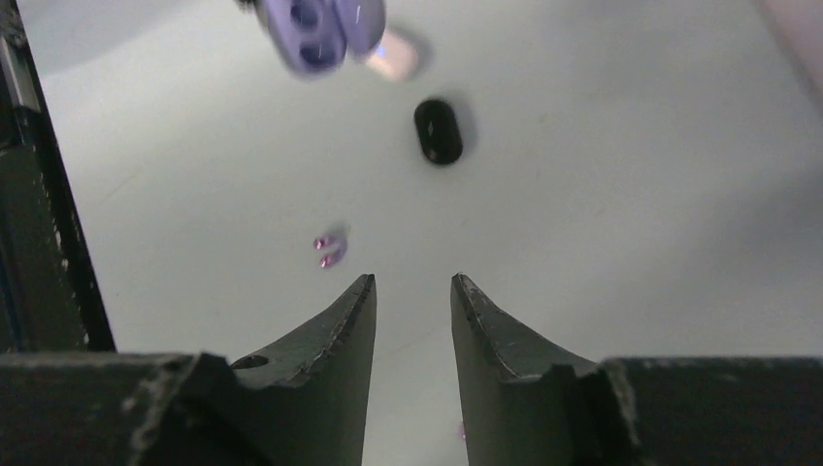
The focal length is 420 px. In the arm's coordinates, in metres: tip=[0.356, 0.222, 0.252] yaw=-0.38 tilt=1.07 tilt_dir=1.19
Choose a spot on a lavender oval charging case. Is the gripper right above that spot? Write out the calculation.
Lavender oval charging case: pixel (318, 29)
Where the gripper would land: (415, 301)
Offset right in the picture ≈ -0.040 m
Offset up in the picture ≈ 0.106 m
Picture right, in the arm's axes = (cos(yaw), sin(yaw)) = (cos(-0.38), sin(-0.38)) = (0.929, -0.371)
Picture up, in the arm's axes = (-sin(yaw), cos(yaw)) = (0.371, 0.929)
Move = offset right × picture right + offset up × picture up = -0.040 × (0.929, -0.371) + 0.106 × (0.371, 0.929) = (0.002, 0.113) m
Goal = tip + move = (0.356, 0.222) + (0.002, 0.113) = (0.358, 0.335) m
Length of the move = √(0.002² + 0.113²) = 0.113 m
Lined up (within 0.02 m)? 0.113 ≥ 0.02, so no
